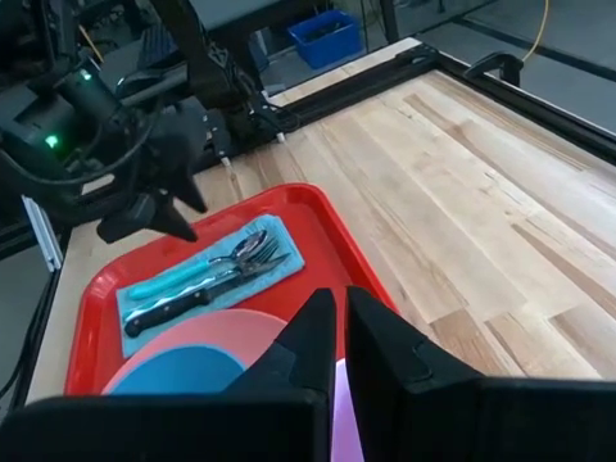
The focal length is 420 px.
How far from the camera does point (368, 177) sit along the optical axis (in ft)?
1.942

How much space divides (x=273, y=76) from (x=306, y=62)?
269 mm

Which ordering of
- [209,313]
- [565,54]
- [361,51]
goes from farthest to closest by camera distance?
[361,51] → [565,54] → [209,313]

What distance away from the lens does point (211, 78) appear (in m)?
0.644

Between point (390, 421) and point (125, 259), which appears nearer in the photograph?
point (390, 421)

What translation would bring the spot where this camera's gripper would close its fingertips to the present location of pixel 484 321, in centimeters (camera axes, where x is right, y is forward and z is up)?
(15.4, 27.5, -6.4)

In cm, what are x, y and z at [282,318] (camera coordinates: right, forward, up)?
(-2.7, 45.2, -9.5)

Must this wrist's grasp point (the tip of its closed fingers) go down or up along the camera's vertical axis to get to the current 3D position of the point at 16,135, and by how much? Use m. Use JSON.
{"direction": "up", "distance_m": 0.091}

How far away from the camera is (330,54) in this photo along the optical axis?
3086 millimetres

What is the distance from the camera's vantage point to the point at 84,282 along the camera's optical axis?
60.6cm

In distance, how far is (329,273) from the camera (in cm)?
47.9

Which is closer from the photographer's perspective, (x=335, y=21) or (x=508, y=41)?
(x=508, y=41)

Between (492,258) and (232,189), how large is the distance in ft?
1.335

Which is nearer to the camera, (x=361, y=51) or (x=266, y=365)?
(x=266, y=365)

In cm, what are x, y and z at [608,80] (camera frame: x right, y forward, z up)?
(144.7, 203.0, 72.6)

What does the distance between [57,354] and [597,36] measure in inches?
115.11

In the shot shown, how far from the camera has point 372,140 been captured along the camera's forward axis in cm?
65.7

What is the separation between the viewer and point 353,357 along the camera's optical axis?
8.7 cm

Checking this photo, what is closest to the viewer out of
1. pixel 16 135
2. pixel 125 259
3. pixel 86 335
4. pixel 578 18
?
pixel 16 135

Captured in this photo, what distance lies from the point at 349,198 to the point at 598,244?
283 millimetres

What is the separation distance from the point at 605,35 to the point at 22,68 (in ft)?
9.467

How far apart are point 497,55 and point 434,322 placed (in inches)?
18.53

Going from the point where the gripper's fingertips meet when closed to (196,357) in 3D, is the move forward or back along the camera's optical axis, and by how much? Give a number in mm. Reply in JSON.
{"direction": "forward", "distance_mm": 243}

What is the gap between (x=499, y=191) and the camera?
0.495 metres

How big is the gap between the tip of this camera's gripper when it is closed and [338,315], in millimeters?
23

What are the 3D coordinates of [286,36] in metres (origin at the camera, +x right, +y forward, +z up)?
(-0.176, 3.449, 1.614)

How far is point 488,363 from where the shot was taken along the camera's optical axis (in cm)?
35.6
